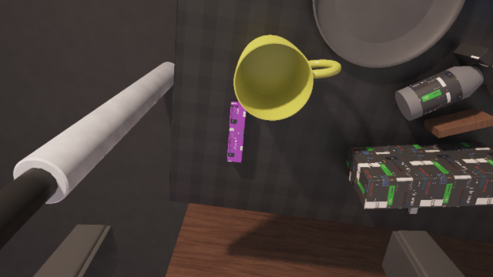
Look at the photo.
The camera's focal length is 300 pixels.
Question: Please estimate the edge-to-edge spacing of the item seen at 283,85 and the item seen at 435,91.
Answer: 10.5 centimetres.

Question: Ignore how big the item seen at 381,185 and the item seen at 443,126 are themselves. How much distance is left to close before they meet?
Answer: 2.9 centimetres.

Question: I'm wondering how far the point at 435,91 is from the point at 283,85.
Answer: 20.0 centimetres.

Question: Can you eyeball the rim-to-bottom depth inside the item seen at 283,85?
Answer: 9.6 centimetres.

